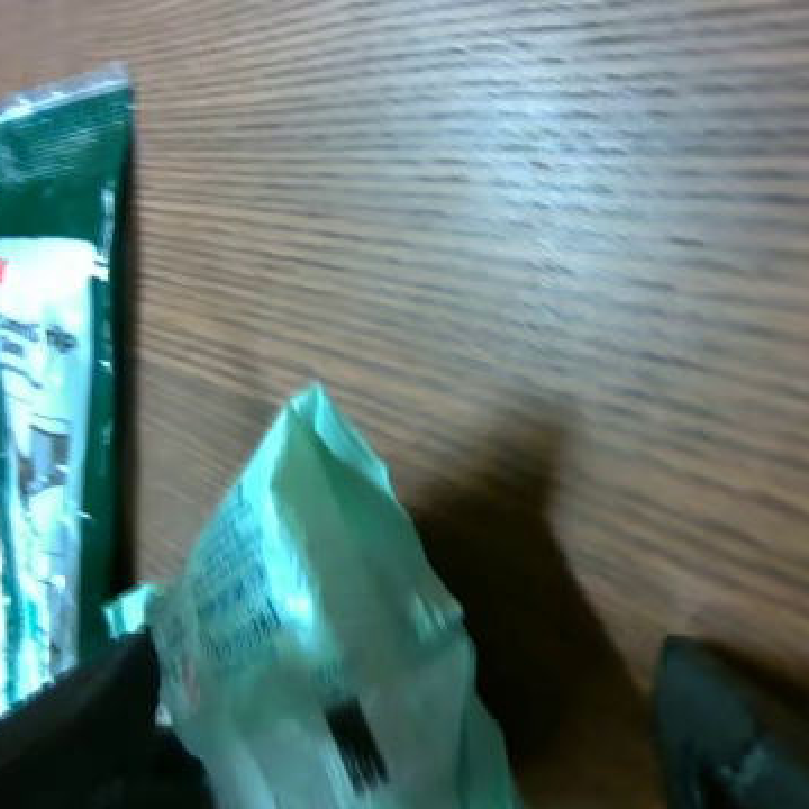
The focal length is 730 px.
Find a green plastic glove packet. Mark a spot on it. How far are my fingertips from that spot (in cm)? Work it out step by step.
Where the fingertips would meet: at (407, 670), depth ≈ 9.5 cm
Green plastic glove packet: at (313, 641), depth ≈ 9.4 cm
Forward = object depth - fingertip depth = 9.4 - 9.5 = -0.1 cm
Right of the fingertips ≈ -1.2 cm
Down from the fingertips ≈ -0.4 cm
Distance = √(forward² + right² + down²) = √((-0.1)² + (-1.2)² + (-0.4)²) = 1.3 cm
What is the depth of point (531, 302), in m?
0.107
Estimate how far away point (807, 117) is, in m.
0.080
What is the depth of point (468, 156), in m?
0.113
